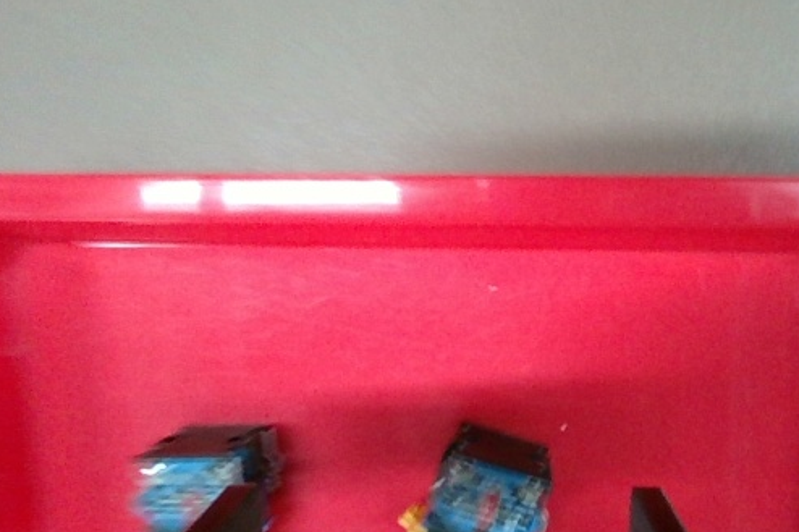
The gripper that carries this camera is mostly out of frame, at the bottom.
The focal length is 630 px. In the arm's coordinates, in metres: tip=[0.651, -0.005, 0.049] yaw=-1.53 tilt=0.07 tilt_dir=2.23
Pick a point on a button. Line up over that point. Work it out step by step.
Button: pixel (484, 500)
Going straight down, the gripper lands at: (456, 484)
Offset right in the picture ≈ 0.009 m
Offset up in the picture ≈ -0.005 m
Picture right, in the arm's axes = (cos(yaw), sin(yaw)) = (cos(-1.53), sin(-1.53)) = (0.041, -0.999)
Picture up, in the arm's axes = (-sin(yaw), cos(yaw)) = (0.999, 0.041)
Move = offset right · picture right + offset up · picture up = 0.009 · (0.041, -0.999) + (-0.005) · (0.999, 0.041) = (-0.005, -0.009) m
Goal = tip + move = (0.651, -0.005) + (-0.005, -0.009) = (0.646, -0.014) m
Distance to move = √((-0.005)² + (-0.009)²) = 0.010 m
Lined up before the move (within 0.02 m)? 0.010 < 0.02, so yes
